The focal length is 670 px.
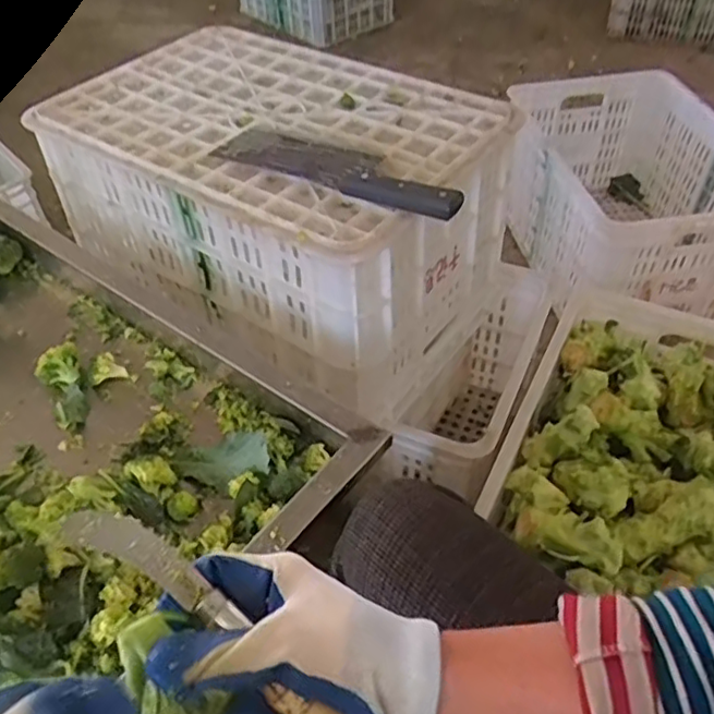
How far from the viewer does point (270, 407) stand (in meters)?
0.650

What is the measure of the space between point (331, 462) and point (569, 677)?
27.5 centimetres

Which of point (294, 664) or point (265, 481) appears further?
point (265, 481)

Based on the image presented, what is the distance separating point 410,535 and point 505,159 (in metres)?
0.496

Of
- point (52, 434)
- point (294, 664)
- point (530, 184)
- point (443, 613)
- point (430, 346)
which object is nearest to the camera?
point (294, 664)

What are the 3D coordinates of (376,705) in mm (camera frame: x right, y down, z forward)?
(9, 168, 320)

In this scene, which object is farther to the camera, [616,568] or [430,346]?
[430,346]

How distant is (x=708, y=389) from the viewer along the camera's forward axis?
0.898 meters

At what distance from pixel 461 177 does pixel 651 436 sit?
15.74 inches

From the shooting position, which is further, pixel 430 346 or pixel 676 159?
pixel 676 159

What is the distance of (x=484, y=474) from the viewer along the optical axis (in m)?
0.848

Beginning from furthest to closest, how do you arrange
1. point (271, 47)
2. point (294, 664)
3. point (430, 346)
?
point (271, 47) → point (430, 346) → point (294, 664)

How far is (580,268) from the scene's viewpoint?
1.249 meters

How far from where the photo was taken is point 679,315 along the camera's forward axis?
3.048ft

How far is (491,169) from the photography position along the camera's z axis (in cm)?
77.0

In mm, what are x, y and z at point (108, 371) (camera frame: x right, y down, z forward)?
(-261, 15, 702)

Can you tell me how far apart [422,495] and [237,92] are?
0.630 meters

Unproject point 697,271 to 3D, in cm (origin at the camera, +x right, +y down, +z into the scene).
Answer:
(61.8, -15.4, 121.7)

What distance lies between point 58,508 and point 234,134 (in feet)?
1.534

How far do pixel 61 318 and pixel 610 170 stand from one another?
4.420ft

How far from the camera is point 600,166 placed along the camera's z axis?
1646mm

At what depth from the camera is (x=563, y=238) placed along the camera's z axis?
50.82 inches

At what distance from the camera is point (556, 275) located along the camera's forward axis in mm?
1372
